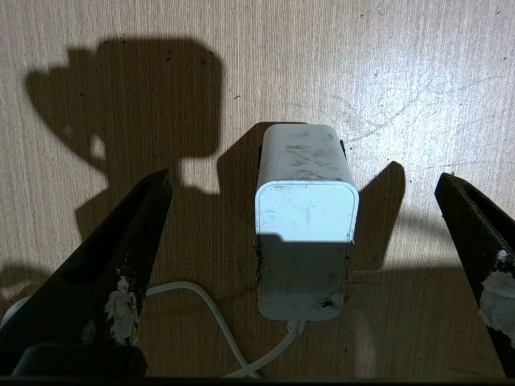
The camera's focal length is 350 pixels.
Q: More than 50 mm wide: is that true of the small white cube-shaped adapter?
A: No
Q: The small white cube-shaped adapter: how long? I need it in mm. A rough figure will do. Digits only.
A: 64
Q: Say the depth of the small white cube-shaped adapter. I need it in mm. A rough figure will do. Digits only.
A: 95
